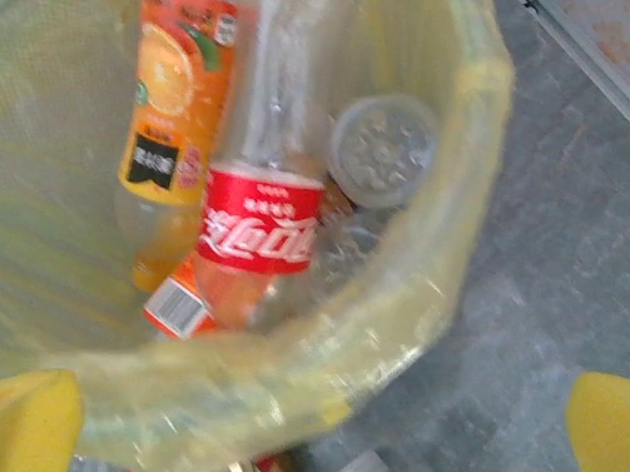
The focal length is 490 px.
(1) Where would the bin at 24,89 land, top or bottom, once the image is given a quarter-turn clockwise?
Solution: top
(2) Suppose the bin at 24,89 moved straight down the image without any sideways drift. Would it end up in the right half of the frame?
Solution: no
